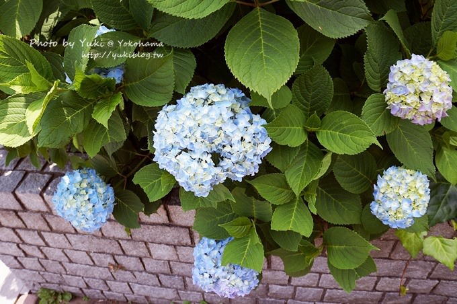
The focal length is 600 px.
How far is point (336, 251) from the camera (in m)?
1.383
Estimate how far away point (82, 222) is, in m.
1.393
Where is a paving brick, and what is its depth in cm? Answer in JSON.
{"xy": [162, 235], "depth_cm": 172.4}
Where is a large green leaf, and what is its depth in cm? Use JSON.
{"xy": [262, 51], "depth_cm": 106.8}
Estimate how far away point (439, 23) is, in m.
1.149
